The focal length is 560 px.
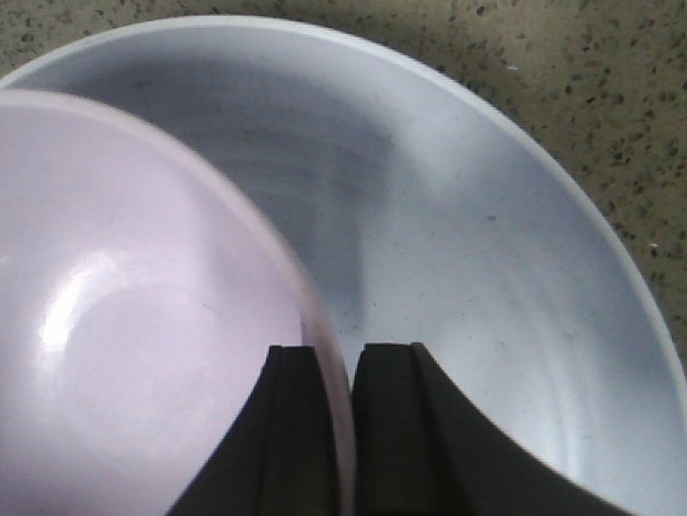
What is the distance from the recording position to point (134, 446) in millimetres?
162

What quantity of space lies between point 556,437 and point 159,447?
0.106m

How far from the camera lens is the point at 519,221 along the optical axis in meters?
0.137

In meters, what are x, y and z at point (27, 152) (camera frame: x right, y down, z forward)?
(-0.068, -0.023, 0.122)

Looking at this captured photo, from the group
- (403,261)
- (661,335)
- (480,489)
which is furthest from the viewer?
(403,261)

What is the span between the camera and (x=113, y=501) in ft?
0.527

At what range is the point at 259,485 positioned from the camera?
7.3 cm

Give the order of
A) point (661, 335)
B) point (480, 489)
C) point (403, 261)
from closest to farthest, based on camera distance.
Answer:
point (480, 489)
point (661, 335)
point (403, 261)

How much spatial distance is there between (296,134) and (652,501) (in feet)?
0.392

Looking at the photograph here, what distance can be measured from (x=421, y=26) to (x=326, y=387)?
110mm

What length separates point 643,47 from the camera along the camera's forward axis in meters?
0.147

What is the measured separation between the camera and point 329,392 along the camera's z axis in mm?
91

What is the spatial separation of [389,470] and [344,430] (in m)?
0.010

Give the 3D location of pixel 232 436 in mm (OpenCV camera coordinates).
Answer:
(-16, 26, 82)

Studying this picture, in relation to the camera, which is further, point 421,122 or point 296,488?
point 421,122

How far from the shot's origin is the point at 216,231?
13.4cm

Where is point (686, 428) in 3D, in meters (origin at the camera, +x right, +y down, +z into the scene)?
(0.073, 0.036, 0.120)

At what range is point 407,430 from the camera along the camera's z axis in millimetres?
89

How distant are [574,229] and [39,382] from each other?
14.8cm

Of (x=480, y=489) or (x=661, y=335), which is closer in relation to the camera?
(x=480, y=489)

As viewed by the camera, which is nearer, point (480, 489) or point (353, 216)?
point (480, 489)

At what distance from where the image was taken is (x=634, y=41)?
14.8 centimetres

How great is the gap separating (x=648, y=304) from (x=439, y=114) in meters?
0.063
